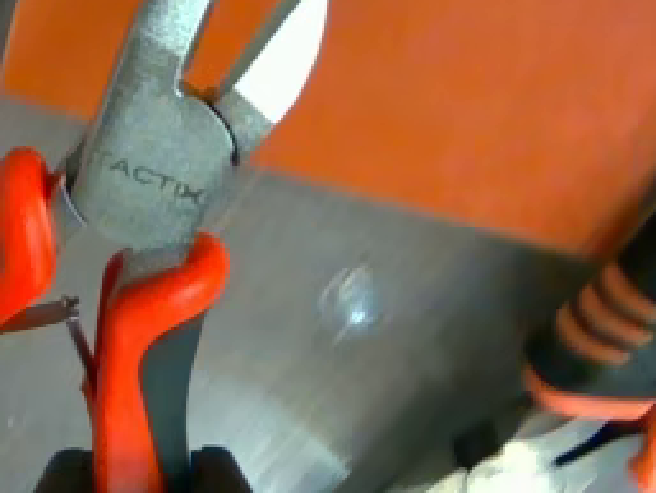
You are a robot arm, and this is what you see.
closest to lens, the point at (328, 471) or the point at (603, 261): The point at (603, 261)
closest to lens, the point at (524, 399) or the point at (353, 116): The point at (353, 116)
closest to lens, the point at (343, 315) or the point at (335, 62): The point at (335, 62)
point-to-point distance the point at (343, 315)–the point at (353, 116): 4.3 centimeters
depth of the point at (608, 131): 12.8 centimeters
